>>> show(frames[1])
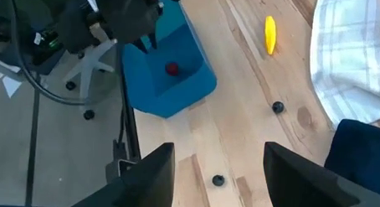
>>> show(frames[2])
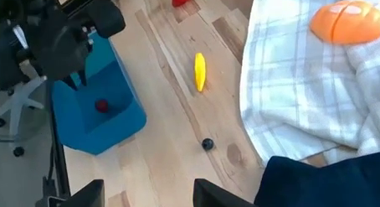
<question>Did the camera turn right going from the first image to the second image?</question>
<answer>yes</answer>
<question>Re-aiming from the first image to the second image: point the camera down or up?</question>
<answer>up</answer>
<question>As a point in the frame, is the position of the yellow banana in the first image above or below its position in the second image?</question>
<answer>above</answer>
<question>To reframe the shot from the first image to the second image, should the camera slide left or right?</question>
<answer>right</answer>
